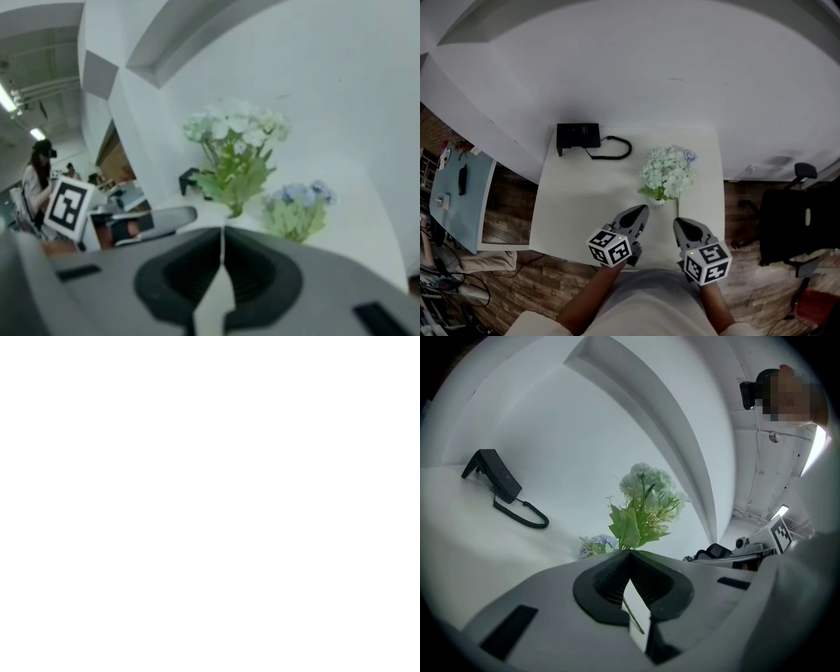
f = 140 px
> If I'm looking through this camera, how far away is the small blue spray @ (296, 205)? Answer in millimetres.
230 millimetres.
> Let me know how far beyond the surface at (169, 229) the surface at (247, 86) sits along the viewing direction. Answer in millimetres.
255 millimetres.
> How far would I have to move to get from the small blue spray @ (296, 205) to the surface at (171, 56) in a straight line? Answer in millimetres.
788 millimetres.
> Guess how far the surface at (301, 121) is from the lens. Answer in millimetres.
357 millimetres.
> I wonder if the surface at (203, 95) is further away from the camera than the surface at (164, 196).
Nope.
> How far is the surface at (108, 115) beyond the surface at (171, 56) as seen from the camera? Answer in millimetres.
550 millimetres.
